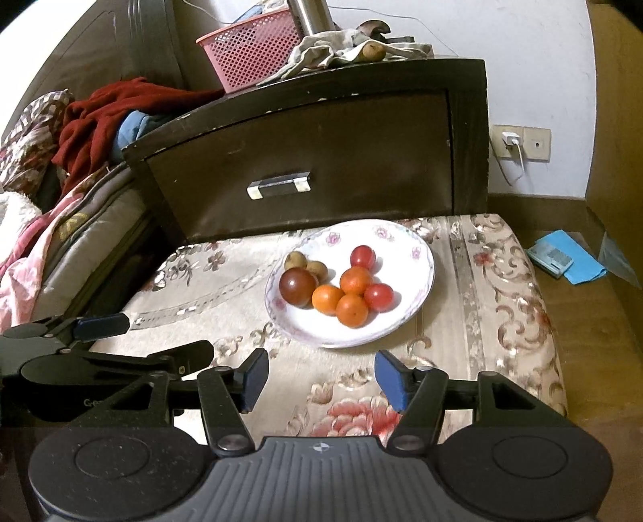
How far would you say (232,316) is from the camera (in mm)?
362

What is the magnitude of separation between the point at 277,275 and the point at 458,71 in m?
0.315

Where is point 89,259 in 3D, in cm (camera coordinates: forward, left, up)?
(37.0, 37.5, 3.8)

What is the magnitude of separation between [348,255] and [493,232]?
191 mm

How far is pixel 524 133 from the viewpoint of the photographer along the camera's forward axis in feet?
1.812

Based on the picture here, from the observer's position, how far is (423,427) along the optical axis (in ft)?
0.201

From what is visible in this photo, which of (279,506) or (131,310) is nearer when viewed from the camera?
(279,506)

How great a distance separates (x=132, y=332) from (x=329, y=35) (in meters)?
0.545

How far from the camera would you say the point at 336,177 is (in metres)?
0.369

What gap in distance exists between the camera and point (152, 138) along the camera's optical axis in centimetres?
36.5

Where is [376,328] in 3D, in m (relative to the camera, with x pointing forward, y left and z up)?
(0.276, -0.051, -0.042)

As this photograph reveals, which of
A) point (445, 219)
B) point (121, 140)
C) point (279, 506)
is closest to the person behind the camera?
point (279, 506)

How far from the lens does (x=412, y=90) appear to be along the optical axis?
267mm

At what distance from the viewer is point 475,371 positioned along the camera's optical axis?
22.3cm

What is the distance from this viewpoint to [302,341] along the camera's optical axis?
10.52 inches

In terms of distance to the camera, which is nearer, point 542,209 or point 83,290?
point 83,290

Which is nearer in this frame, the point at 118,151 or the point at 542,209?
the point at 118,151

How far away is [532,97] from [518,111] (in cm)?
5.9

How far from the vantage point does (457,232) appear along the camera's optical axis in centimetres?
34.6

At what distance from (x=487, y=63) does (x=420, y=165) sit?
0.476m

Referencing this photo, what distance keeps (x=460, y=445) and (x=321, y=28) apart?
1.834ft

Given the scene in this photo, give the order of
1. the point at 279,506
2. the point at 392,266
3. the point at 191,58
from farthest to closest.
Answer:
1. the point at 191,58
2. the point at 392,266
3. the point at 279,506

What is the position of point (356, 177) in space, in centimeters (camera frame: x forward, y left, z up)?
(36.3, -4.4, 13.6)
